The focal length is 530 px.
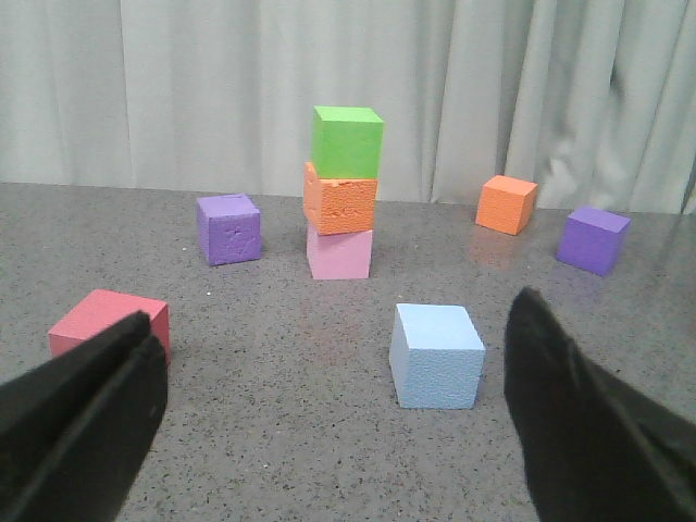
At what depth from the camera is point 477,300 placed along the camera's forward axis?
579 millimetres

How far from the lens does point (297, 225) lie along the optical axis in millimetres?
714

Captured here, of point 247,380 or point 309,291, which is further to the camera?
point 309,291

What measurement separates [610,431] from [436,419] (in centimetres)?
36.3

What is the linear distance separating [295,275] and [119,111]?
36.4 cm

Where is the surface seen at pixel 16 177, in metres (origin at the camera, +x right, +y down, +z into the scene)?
(-0.474, -0.084, 0.769)

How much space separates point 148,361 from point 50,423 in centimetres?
2.2

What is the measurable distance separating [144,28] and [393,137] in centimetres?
36.3

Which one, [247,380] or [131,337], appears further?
[247,380]

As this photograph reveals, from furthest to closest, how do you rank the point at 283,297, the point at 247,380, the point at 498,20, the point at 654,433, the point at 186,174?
the point at 186,174
the point at 498,20
the point at 283,297
the point at 247,380
the point at 654,433

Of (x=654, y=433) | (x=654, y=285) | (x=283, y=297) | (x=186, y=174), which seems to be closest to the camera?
(x=654, y=433)

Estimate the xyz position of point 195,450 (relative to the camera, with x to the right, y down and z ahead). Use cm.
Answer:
(-10.6, 14.8, 37.1)

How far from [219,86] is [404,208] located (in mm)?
314

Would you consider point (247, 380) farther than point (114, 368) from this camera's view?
Yes

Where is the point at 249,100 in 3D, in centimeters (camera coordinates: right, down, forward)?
(-13.9, -19.1, 74.8)

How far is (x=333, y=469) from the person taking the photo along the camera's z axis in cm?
36.6

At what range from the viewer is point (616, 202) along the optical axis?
0.860m

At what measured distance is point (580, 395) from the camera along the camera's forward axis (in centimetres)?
8.0

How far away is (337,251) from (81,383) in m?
0.505

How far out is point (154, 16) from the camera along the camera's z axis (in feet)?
2.281

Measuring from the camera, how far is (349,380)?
1.472 ft

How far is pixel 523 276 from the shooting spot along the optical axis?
2.085 feet

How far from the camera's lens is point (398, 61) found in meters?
0.740
